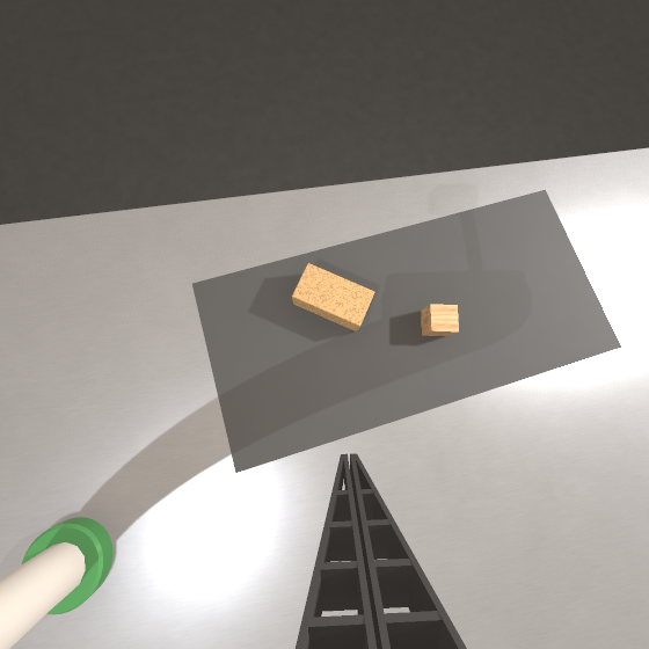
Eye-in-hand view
[INFO] the cube at (439,320) range from camera (centimetres): 39.5
[INFO] 3D dist the cube at (439,320) to the box at (333,297) (centimetres): 14.1
[INFO] distance from camera to the spot at (94,283) (centimetres): 42.5
[INFO] the spot at (126,326) or the spot at (153,151) nearer camera: spot at (126,326)
[INFO] depth to the box at (333,297) (centimetres): 39.2
[INFO] range to the spot at (95,51) (centimetres): 161.0
[INFO] sensor-to-spot at (625,570) distance (centimetres): 37.8
[INFO] camera-to-spot at (49,582) distance (centimetres): 29.6
